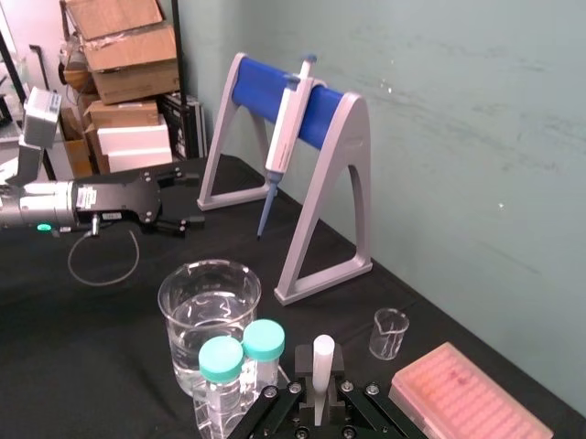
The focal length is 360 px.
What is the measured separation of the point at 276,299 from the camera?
0.50 m

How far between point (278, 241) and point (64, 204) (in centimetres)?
31.4

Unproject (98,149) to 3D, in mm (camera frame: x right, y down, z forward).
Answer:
(-992, -380, 1792)

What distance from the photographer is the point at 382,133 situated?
0.84 meters

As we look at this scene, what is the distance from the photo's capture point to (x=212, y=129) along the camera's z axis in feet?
5.50

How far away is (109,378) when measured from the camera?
37.8 centimetres

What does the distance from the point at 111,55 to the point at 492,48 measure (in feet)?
4.95

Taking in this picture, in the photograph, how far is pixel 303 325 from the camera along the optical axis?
1.515ft

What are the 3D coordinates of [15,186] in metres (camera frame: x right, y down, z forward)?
(-0.301, -0.042, 0.382)

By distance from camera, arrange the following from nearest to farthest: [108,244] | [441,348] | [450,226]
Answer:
1. [441,348]
2. [108,244]
3. [450,226]

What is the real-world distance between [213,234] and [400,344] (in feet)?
1.15

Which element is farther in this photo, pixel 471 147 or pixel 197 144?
pixel 197 144

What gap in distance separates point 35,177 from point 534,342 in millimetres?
826

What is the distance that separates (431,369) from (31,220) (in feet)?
1.52

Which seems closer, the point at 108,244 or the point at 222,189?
the point at 108,244

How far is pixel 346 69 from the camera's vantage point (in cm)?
88.3

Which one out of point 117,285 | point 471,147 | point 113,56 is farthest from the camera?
point 113,56

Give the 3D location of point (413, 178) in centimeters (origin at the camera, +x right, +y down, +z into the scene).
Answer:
(26.0, -10.4, 80.3)

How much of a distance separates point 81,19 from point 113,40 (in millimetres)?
131

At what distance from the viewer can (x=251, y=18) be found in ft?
3.83

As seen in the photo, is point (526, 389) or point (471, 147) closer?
point (526, 389)

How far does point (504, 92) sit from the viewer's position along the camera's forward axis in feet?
1.97

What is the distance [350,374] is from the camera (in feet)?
1.33
